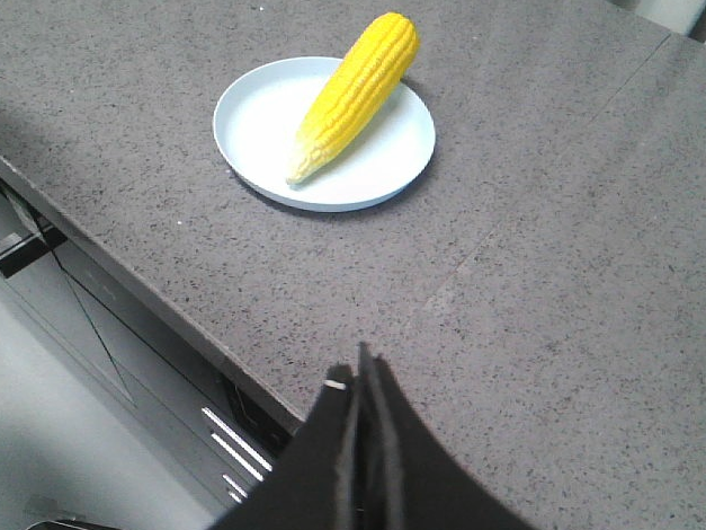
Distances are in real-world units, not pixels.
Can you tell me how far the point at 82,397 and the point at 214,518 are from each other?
38.7 cm

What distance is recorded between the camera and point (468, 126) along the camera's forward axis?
1.669 ft

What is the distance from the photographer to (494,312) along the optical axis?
39.1cm

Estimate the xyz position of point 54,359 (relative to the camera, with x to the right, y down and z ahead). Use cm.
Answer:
(-66.1, 20.8, 124.3)

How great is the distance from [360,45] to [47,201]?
27.5cm

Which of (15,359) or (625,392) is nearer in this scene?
(625,392)

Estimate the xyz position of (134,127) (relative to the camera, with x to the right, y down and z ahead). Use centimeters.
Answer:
(-18.3, -11.5, 46.5)

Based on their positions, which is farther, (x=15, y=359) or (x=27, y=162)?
(x=15, y=359)

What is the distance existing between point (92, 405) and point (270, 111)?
95.0 cm

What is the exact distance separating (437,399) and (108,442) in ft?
3.31

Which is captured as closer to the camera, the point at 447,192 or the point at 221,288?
the point at 221,288

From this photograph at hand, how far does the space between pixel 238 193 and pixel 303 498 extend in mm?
383

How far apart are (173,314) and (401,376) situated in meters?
0.16

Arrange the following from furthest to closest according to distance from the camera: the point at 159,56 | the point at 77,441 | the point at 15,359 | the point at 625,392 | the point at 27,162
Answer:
1. the point at 15,359
2. the point at 77,441
3. the point at 159,56
4. the point at 27,162
5. the point at 625,392

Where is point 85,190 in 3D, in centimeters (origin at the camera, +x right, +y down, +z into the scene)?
(-20.2, -5.7, 42.0)

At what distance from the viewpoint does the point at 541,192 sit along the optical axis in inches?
18.34

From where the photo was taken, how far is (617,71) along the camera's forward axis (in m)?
0.59

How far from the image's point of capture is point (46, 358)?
4.079 ft

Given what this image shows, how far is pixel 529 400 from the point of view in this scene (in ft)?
1.16

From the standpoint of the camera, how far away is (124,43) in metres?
0.53

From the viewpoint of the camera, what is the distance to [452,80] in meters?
0.55

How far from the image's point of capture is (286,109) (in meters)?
0.49

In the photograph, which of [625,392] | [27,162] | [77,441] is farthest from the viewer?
[77,441]
